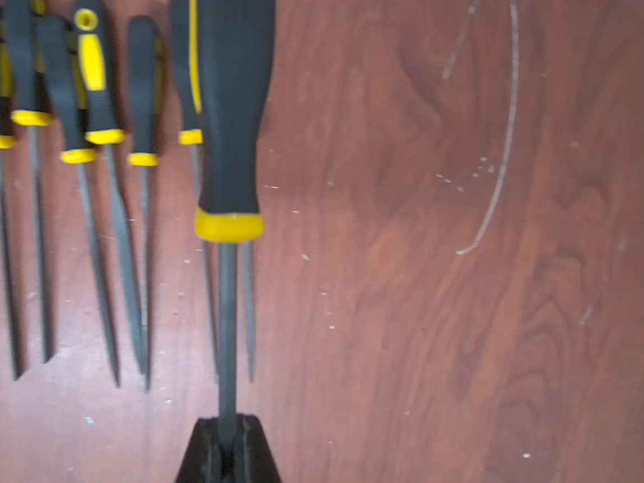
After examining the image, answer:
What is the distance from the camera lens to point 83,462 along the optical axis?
0.621 feet

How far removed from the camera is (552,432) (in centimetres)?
24.4

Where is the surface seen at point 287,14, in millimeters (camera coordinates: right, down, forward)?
(-17, -98, 173)

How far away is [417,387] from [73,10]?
24.3cm

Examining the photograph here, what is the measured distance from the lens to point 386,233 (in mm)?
203

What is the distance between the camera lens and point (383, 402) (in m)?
0.220

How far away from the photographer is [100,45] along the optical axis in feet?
0.477

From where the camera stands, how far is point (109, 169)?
161 mm

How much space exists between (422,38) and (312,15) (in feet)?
0.173

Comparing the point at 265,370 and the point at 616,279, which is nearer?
the point at 265,370

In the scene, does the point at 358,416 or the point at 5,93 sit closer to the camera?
the point at 5,93

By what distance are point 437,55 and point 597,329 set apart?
0.514 feet

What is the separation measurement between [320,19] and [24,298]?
19.7 centimetres

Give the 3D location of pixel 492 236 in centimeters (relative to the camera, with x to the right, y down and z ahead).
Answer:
(8.1, -0.3, 21.6)

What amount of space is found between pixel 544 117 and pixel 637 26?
0.174 ft

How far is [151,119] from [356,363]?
15.6 cm

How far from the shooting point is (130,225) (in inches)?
6.77

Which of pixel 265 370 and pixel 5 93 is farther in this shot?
pixel 265 370

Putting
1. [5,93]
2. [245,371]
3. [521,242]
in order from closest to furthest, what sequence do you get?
[5,93]
[245,371]
[521,242]

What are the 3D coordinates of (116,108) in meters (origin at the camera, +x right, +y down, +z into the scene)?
(-0.095, -0.058, 0.157)

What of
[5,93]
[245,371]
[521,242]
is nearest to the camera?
[5,93]

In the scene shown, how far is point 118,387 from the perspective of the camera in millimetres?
186

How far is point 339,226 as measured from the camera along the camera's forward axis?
0.646 feet
